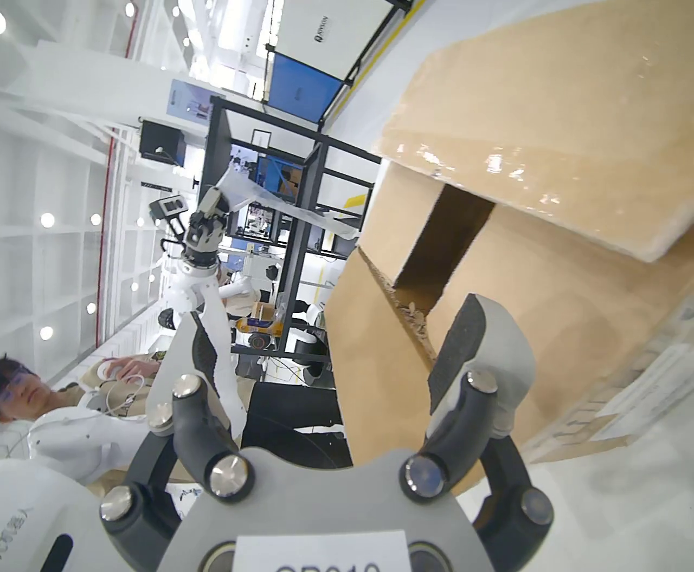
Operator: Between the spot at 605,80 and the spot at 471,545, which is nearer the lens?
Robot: The spot at 471,545.
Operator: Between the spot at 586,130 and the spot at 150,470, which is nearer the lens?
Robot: The spot at 150,470.
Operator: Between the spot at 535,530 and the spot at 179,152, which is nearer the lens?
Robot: The spot at 535,530.
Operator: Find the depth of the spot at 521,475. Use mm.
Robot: Roughly 70 millimeters.
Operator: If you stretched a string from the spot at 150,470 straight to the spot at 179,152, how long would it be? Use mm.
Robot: Roughly 4619 millimeters.
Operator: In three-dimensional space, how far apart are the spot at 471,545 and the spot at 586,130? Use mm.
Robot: Roughly 159 millimeters.
